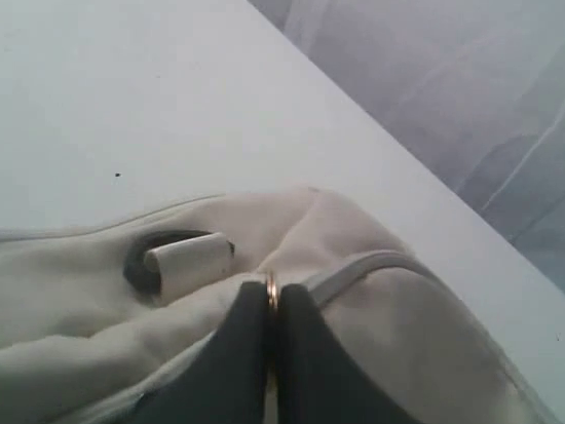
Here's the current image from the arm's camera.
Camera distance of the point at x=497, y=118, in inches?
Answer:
I'd estimate 21.0 in.
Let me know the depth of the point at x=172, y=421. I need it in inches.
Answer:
Roughly 2.6 in.
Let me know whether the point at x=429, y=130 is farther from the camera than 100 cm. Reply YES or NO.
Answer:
NO
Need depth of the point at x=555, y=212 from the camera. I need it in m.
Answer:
Somewhere near 0.529 m.
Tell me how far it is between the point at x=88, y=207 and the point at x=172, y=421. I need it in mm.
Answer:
Roughly 349 mm.
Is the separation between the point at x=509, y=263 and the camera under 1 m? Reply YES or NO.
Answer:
YES
